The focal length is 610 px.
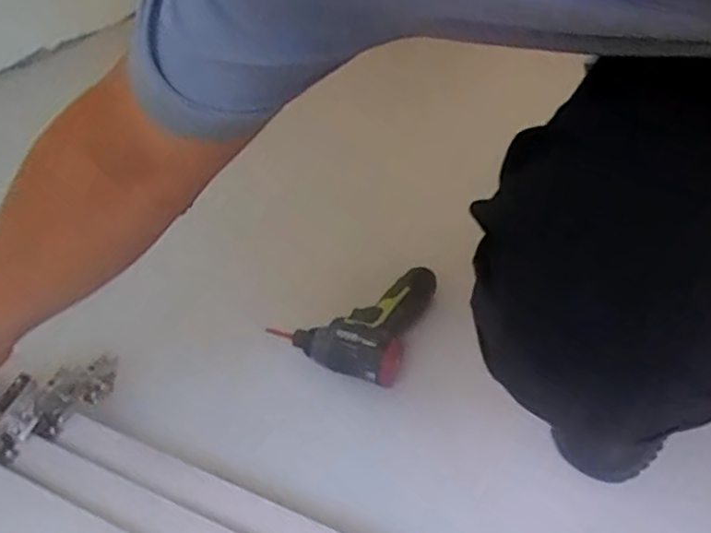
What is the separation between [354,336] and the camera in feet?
2.287

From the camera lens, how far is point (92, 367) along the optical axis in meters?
0.686

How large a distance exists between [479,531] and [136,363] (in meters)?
0.427

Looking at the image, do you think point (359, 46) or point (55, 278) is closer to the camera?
point (359, 46)

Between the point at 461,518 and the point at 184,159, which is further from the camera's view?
the point at 461,518

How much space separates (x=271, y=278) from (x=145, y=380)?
0.186 meters

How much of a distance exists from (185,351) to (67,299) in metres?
0.259

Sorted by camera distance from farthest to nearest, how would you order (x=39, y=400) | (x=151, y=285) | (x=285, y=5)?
(x=151, y=285) → (x=39, y=400) → (x=285, y=5)

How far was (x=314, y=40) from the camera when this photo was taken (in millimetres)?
329

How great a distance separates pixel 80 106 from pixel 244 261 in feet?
1.149

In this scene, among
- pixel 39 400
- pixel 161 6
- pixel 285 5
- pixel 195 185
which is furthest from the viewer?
pixel 39 400

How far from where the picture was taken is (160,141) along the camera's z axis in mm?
387

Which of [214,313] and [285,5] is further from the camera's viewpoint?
[214,313]

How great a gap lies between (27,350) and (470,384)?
46.4 centimetres

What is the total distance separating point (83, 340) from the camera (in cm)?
67.0

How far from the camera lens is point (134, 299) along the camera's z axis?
2.316 ft

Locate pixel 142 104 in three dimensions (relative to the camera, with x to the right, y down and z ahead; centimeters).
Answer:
(-12.8, -9.7, 37.9)

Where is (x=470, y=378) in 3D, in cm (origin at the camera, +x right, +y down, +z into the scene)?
(13.6, 13.2, 71.5)

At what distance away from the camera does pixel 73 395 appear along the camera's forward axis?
662 millimetres

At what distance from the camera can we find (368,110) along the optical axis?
573 millimetres

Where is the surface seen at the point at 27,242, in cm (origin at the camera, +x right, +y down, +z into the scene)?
(-23.0, -1.7, 44.9)

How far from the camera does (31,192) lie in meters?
0.432

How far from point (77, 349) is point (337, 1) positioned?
50.7 cm
